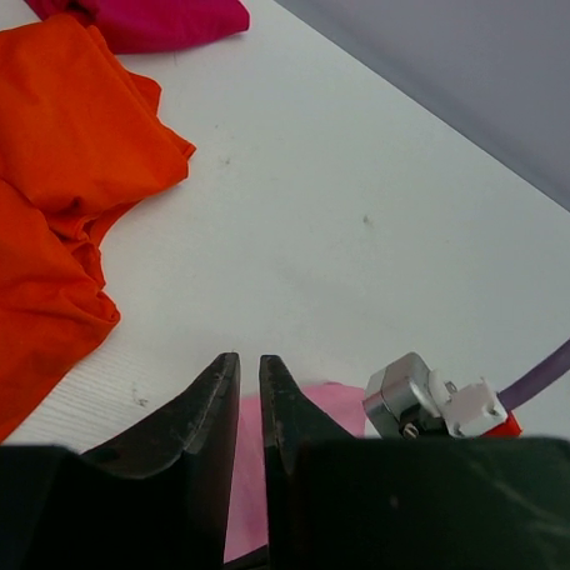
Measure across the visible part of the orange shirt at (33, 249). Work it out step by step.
True span ≈ 32.7 cm
Opposite edges: (33, 24), (33, 408)
Apparent span = 408 - 24 = 384 px
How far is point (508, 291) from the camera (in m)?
0.705
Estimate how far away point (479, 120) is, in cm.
77.1
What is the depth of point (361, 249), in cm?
59.2
